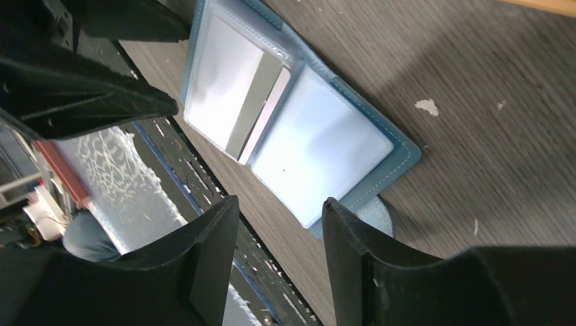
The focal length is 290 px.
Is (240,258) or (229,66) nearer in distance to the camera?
(229,66)

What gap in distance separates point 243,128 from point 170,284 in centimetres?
13.7

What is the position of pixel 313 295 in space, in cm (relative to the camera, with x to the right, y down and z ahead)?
(2.6, 11.5, 26.3)

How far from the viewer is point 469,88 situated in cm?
12.0

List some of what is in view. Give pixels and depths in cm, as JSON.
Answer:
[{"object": "card holder", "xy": [326, 146], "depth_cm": 16.4}]

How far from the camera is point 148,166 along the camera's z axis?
356 millimetres

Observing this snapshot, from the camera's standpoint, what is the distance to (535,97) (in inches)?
4.25

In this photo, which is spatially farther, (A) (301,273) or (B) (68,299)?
(A) (301,273)

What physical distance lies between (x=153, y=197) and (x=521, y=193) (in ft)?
1.279

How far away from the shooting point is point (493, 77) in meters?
0.113

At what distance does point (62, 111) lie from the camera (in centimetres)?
17.3

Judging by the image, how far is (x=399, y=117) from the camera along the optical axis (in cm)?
14.3

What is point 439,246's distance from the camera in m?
0.161

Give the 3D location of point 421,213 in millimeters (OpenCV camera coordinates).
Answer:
(74, 25, 159)

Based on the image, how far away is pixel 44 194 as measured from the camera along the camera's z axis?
86.0 centimetres

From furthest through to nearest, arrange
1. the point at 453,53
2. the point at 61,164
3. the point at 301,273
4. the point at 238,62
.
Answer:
1. the point at 61,164
2. the point at 301,273
3. the point at 238,62
4. the point at 453,53

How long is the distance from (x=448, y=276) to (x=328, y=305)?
24.0cm

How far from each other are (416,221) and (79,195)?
68.4 cm
